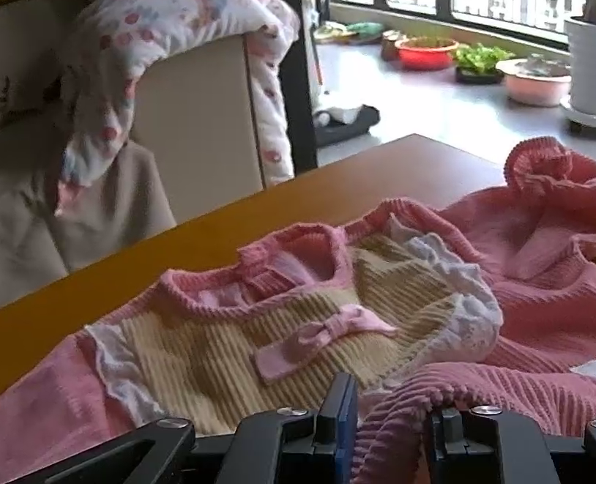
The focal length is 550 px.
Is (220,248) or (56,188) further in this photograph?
(56,188)

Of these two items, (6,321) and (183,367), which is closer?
(183,367)

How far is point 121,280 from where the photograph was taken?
40.9 centimetres

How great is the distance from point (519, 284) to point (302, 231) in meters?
0.157

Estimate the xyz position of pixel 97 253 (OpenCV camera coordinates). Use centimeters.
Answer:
(-34.8, 1.8, 90.3)

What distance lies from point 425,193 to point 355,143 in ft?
4.915

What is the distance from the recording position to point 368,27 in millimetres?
3333

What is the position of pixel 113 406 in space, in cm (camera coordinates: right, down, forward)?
(-10.2, 8.6, 27.5)

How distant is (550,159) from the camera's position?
0.377 m

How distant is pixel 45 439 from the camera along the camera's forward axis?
0.260 meters

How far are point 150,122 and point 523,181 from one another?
66.4 cm

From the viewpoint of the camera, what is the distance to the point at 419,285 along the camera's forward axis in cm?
32.8

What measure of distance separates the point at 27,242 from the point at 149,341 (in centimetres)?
64.1

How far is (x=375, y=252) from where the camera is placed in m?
0.373

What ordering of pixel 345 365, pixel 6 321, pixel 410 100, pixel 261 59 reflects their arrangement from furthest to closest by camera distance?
pixel 410 100 → pixel 261 59 → pixel 6 321 → pixel 345 365

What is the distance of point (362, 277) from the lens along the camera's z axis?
351mm

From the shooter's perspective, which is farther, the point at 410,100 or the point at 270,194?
the point at 410,100

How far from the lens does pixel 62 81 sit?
3.005 ft

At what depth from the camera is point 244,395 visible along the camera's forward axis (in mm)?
276

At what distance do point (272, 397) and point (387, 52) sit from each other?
301.6cm

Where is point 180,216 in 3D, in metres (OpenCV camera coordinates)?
(-0.214, -0.046, 0.979)

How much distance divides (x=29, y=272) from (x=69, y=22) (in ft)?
2.402

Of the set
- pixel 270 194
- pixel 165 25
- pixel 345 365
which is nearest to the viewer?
pixel 345 365
